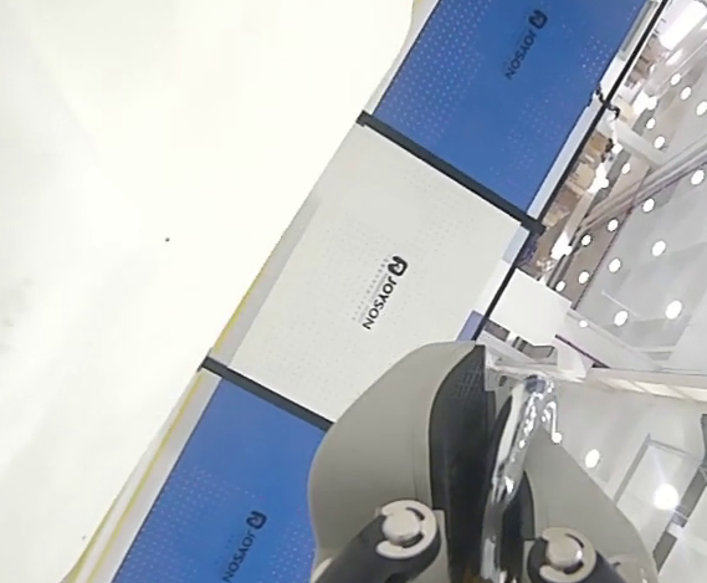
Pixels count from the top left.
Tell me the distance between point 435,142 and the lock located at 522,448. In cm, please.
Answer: My estimate is 323.1 cm.
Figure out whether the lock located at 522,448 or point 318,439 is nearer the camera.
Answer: The lock located at 522,448 is closer.
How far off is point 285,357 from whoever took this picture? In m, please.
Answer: I'd say 3.195 m.
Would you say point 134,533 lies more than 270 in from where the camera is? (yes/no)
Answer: No.
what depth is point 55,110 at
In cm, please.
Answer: About 22.5 cm.
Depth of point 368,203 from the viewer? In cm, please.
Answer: Depth: 322.0 cm.
